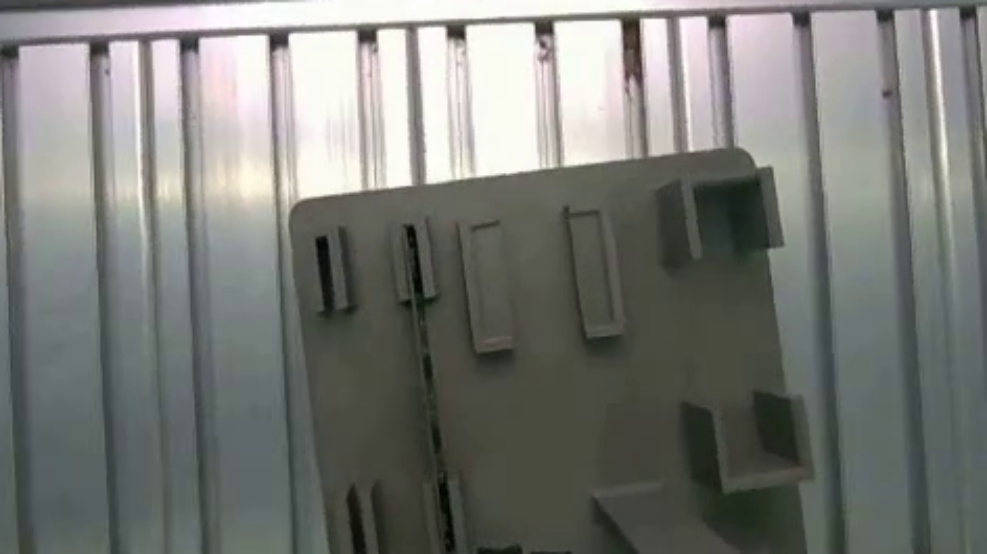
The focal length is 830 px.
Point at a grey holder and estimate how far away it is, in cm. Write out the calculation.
Location: (544, 366)
Opposite edges: (318, 454), (792, 397)
Size in the image = sqrt((792 - 318)**2 + (454 - 397)**2) = 477 px
True size ~ 19.8 cm
Distance = focal length * true size / size in the image = 830 * 19.8 / 477 = 34.5 cm
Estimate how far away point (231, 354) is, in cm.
36.3
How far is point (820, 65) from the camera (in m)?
0.377
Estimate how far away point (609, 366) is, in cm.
36.0
